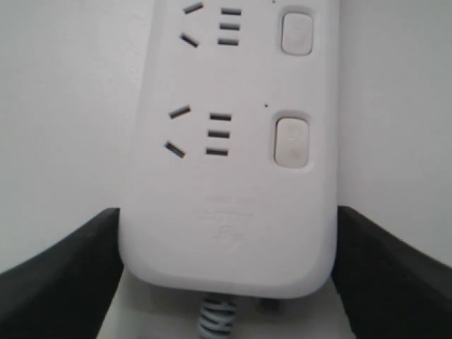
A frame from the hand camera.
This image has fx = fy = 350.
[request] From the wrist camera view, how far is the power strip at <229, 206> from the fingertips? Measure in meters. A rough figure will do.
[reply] 0.02 m, roughly.
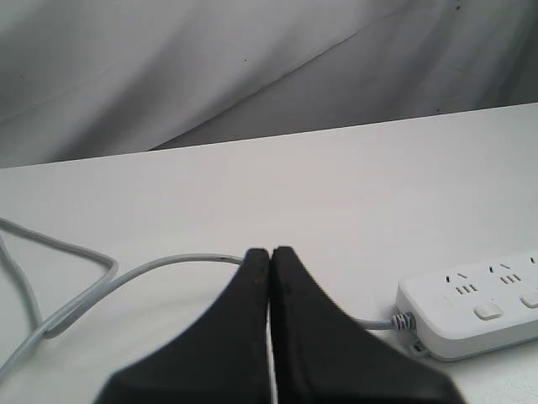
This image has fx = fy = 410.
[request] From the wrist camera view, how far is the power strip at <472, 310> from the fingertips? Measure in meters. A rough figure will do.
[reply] 0.26 m, roughly.
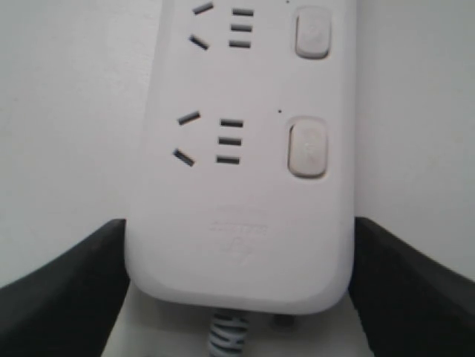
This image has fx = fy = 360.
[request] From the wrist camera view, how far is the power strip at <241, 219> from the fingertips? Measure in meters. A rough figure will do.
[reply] 0.02 m, roughly.
